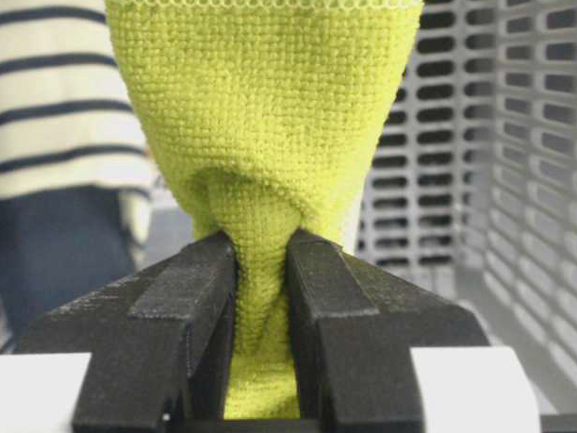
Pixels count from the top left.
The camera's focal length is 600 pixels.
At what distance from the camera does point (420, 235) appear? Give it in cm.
about 41.5 cm
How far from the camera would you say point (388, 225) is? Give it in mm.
about 418 mm
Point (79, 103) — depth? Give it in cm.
about 25.7 cm
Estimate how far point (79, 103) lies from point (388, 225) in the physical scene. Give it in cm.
about 23.4 cm
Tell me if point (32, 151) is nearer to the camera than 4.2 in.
no
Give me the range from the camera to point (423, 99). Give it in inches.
about 15.1 in
